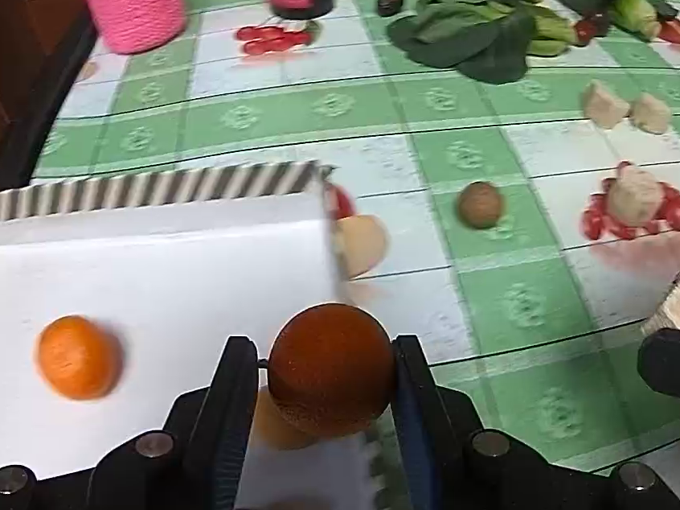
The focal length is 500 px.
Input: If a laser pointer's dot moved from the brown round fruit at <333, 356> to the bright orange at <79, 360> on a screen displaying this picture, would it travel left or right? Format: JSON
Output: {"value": "left"}
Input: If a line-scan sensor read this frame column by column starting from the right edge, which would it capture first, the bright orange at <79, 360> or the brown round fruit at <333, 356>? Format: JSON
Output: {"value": "the brown round fruit"}
